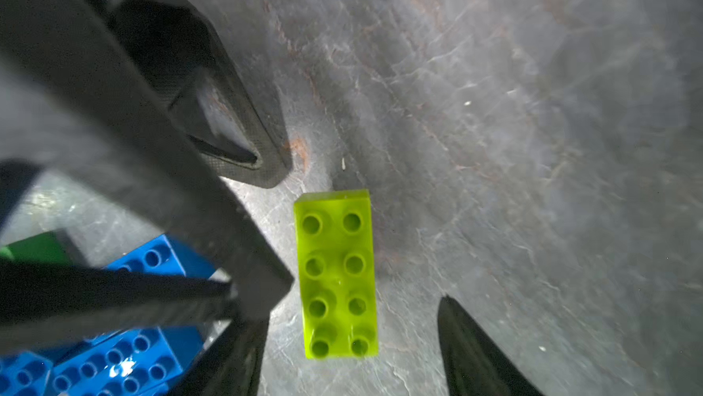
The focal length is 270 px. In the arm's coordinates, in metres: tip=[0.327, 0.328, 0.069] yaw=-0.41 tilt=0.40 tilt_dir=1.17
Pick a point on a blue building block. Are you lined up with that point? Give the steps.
Blue building block: pixel (140, 358)
Spot straight below the gripper: (356, 288)
Error right in the picture ≈ -0.112 m
Error up in the picture ≈ -0.048 m
Picture right, in the arm's axes = (cos(yaw), sin(yaw)) = (cos(-0.41), sin(-0.41)) = (0.917, -0.399)
Picture up, in the arm's axes = (-sin(yaw), cos(yaw)) = (0.399, 0.917)
Move = error right * picture right + error up * picture up = -0.112 * (0.917, -0.399) + (-0.048) * (0.399, 0.917) = (-0.122, 0.001) m
Goal = tip + move = (0.327, 0.328) + (-0.122, 0.001) = (0.205, 0.329) m
Length of the move = sqrt((-0.122)^2 + 0.001^2) = 0.122 m
Lined up (within 0.02 m)? 0.122 >= 0.02, so no
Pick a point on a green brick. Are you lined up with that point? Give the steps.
Green brick: pixel (333, 216)
Spot straight below the gripper: (356, 288)
Error right in the picture ≈ -0.010 m
Error up in the picture ≈ 0.028 m
Picture right, in the arm's axes = (cos(yaw), sin(yaw)) = (cos(-0.41), sin(-0.41)) = (0.917, -0.399)
Picture up, in the arm's axes = (-sin(yaw), cos(yaw)) = (0.399, 0.917)
Move = error right * picture right + error up * picture up = -0.010 * (0.917, -0.399) + 0.028 * (0.399, 0.917) = (0.002, 0.030) m
Goal = tip + move = (0.327, 0.328) + (0.002, 0.030) = (0.329, 0.358) m
Length of the move = sqrt(0.002^2 + 0.030^2) = 0.030 m
Lined up (within 0.02 m)? 0.030 >= 0.02, so no
